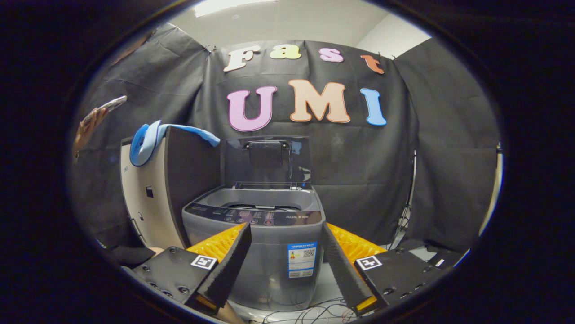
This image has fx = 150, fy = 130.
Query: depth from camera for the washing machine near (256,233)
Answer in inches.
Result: approximately 10.2 in
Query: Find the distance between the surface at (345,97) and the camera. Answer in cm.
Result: approximately 71.2 cm
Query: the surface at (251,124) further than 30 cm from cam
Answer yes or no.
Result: yes
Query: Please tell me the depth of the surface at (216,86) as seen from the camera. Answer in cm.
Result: approximately 72.8 cm
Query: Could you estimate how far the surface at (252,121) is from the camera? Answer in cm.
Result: approximately 73.5 cm
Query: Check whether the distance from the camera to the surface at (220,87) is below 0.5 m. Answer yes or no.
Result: no
